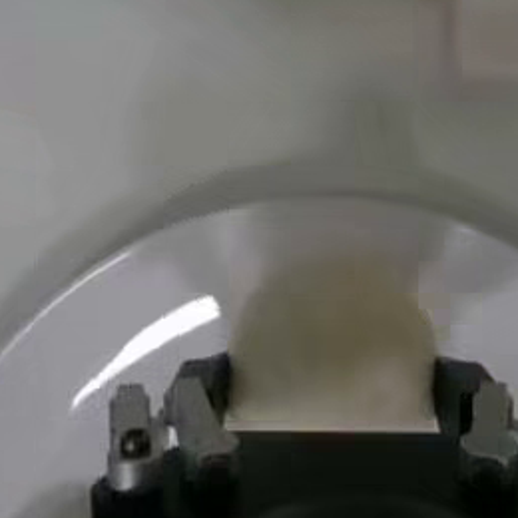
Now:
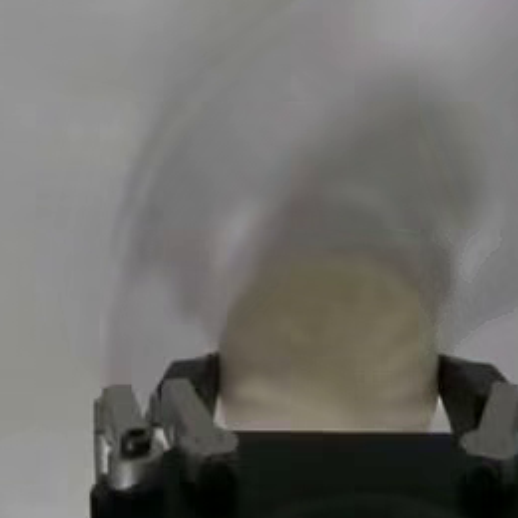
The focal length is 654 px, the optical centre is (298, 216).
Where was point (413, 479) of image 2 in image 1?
on the gripper
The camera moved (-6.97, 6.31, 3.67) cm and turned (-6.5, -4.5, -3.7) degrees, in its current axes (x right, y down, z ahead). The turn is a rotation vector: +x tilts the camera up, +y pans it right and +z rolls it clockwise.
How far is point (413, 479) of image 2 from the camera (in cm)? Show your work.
Same point in image 1: it moves with the camera, so can't triangulate
Depth ≈ 14.9 cm
